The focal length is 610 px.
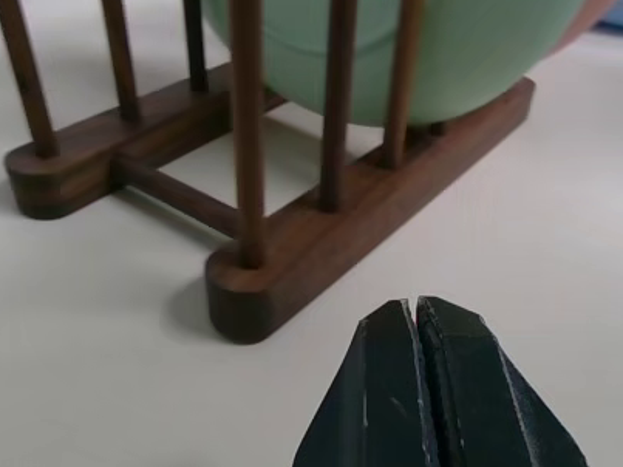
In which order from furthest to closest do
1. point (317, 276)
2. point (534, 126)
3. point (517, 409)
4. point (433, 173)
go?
point (534, 126), point (433, 173), point (317, 276), point (517, 409)

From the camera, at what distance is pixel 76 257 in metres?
0.187

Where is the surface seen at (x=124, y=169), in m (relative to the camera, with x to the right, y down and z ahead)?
(-0.061, -0.021, 0.208)

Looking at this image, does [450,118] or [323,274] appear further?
[450,118]

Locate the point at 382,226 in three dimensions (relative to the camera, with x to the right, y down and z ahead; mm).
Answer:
(23, -2, 196)

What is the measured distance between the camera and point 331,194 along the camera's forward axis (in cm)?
17.8

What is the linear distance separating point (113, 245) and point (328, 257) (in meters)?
0.068

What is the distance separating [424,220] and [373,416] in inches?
5.94

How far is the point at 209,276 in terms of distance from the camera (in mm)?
157

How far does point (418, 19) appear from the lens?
0.566ft

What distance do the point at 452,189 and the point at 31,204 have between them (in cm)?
14.4

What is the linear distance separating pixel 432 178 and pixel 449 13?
5.9 cm

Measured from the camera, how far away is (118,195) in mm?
212

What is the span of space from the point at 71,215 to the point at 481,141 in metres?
0.154

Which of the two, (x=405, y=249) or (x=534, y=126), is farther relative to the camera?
(x=534, y=126)

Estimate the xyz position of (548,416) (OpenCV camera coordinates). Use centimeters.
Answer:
(2.7, 2.1, 6.6)

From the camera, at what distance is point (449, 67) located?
0.190 meters

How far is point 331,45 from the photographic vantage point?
0.156 metres

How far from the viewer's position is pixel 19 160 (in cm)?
19.6

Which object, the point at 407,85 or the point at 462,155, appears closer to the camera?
the point at 407,85

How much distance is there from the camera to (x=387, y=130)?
0.197 m

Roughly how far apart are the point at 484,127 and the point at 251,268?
0.426 ft

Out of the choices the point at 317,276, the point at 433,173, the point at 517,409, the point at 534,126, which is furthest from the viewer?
the point at 534,126
